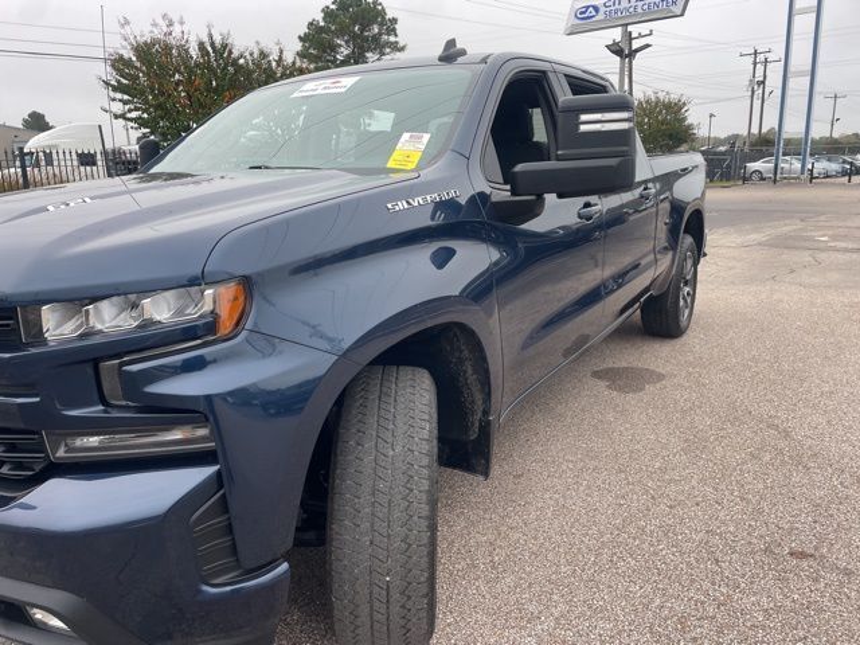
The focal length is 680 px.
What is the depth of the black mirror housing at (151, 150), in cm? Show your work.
Opposite edges: (144, 138), (144, 166)
Real size ≈ 15.9 cm
Size in pixels = 166 - 138 = 28 px
Distance = focal length * real size / size in pixels = 680 * 15.9 / 28 = 386.1 cm
